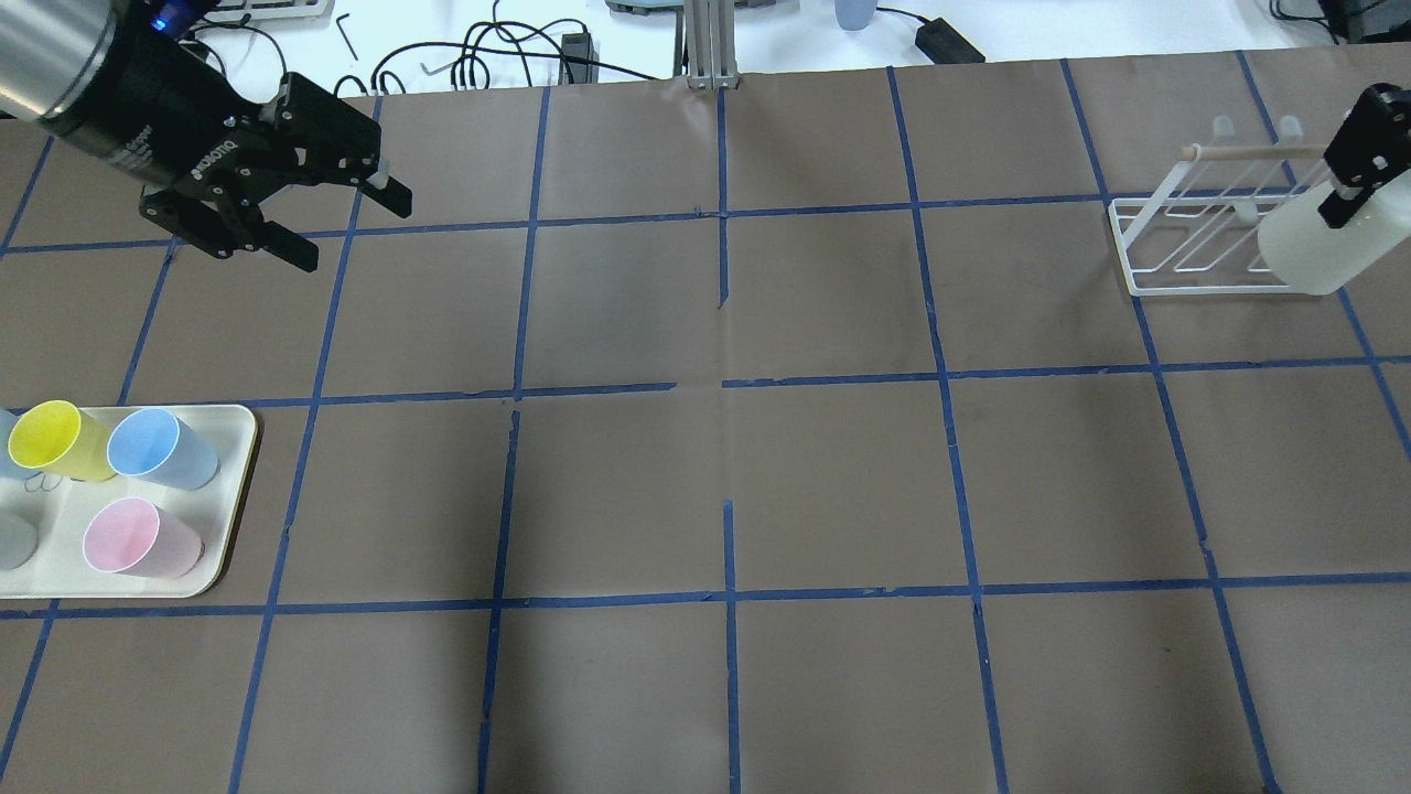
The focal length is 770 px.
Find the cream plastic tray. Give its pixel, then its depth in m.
(60, 510), 0.864 m
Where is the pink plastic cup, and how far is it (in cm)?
(128, 535), 80.5 cm
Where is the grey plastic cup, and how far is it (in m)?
(19, 528), 0.827 m
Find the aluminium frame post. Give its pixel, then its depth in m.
(711, 24), 0.971 m
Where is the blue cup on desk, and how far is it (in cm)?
(851, 14), 117.9 cm
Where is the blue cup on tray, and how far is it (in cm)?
(157, 444), 84.9 cm
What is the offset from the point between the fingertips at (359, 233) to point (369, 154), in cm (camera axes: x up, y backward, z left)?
3.0, 7.4, -3.9
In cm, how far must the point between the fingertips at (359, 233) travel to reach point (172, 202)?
10.6
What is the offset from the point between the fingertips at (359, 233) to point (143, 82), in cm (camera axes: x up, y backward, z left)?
4.5, 14.4, 4.2
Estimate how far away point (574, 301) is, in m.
0.941
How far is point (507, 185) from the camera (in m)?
1.023
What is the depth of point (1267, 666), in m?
0.735
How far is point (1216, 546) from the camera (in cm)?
77.8
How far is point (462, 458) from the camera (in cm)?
86.8
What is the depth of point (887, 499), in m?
0.819
